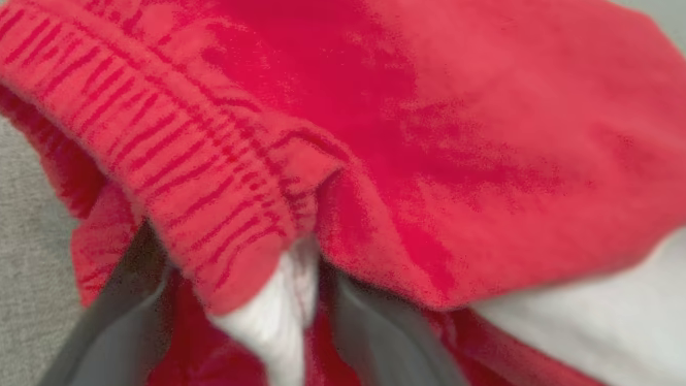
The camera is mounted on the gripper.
<question>How much is the distance from the waistband near [154, 132] to the spot at pixel [609, 269]?</question>
<answer>7.8 centimetres</answer>
<question>quick check: the spot at pixel [677, 235] or the waistband near [154, 132] closer to cam?</question>
<answer>The waistband near [154, 132]</answer>
<question>depth from camera for the spot at pixel [576, 83]</question>
<answer>10.3 centimetres</answer>
<question>For this image, determine the depth of the spot at pixel [265, 91].</question>
<answer>7.9 centimetres</answer>
<question>How much distance lies between the spot at pixel [677, 235] and the spot at pixel [635, 68], point to point?</question>
<answer>3.3 centimetres</answer>
<question>Which is at less depth: the spot at pixel [187, 93] or the spot at pixel [635, 68]?</question>
<answer>The spot at pixel [187, 93]</answer>
<question>At what distance from the camera does the spot at pixel [613, 234] appear?</question>
<answer>9.1 centimetres</answer>
